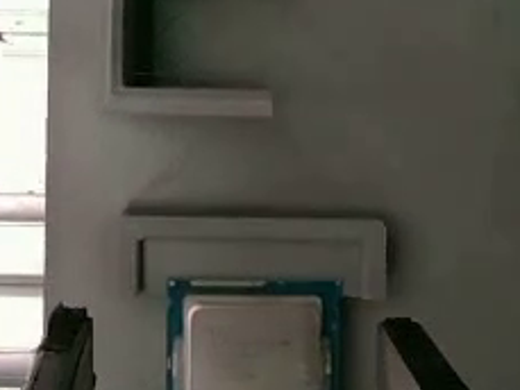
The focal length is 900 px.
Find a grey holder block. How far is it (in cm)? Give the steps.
Pixel: (169, 248)
Endpoints: (125, 253), (384, 259)
Size in pixels = sqrt((384 - 125)**2 + (259 - 253)**2) = 259 px
Actual size ~ 5.6 cm
Distance = focal length * actual size / size in pixels = 900 * 5.6 / 259 = 19.5 cm
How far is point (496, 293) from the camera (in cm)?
20.7
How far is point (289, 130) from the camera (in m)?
0.206
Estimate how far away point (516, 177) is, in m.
0.206
